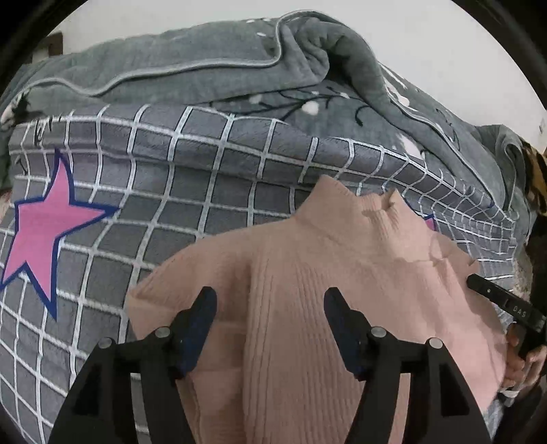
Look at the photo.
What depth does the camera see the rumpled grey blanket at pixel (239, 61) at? 16.6 centimeters
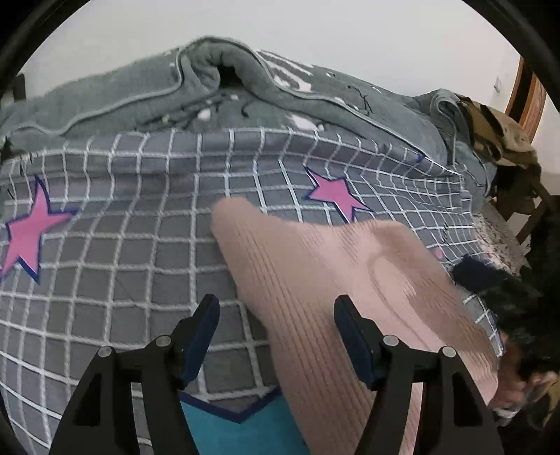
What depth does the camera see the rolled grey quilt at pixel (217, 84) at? 25.5 centimeters
